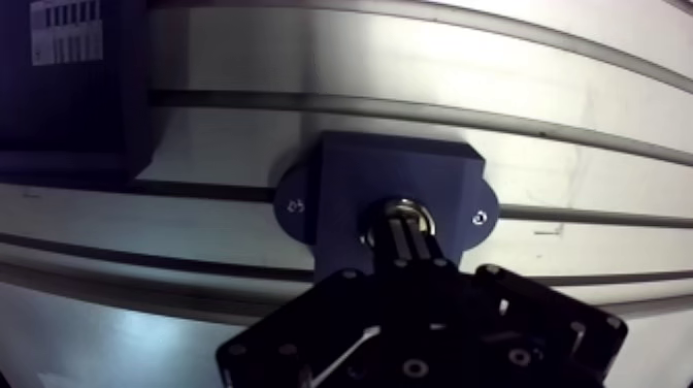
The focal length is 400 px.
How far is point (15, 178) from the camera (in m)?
0.198
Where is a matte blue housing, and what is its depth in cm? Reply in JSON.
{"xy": [345, 178], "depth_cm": 17.3}
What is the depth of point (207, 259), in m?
0.222
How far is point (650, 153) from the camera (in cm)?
19.7
